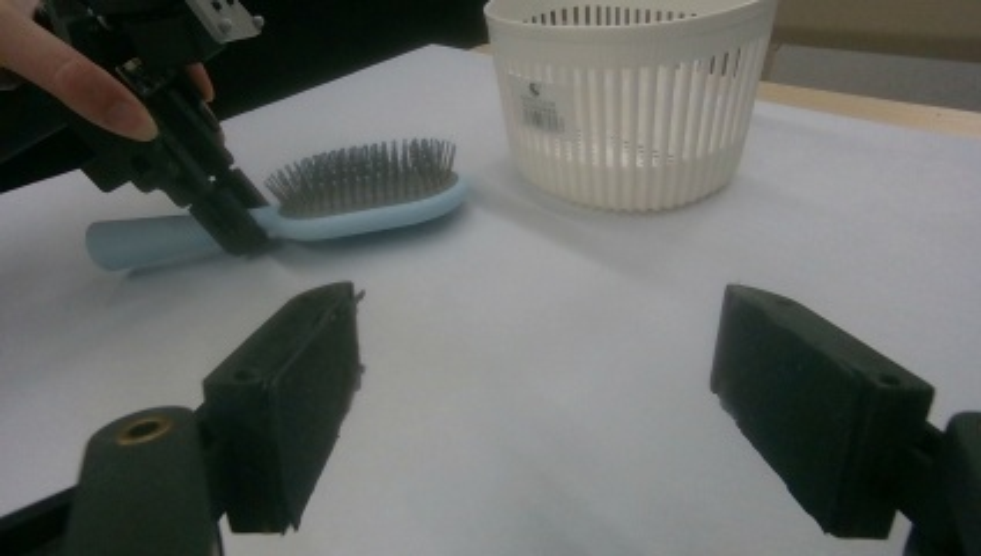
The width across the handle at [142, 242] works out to 1.1 inches.
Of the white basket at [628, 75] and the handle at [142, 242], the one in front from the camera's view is the white basket.
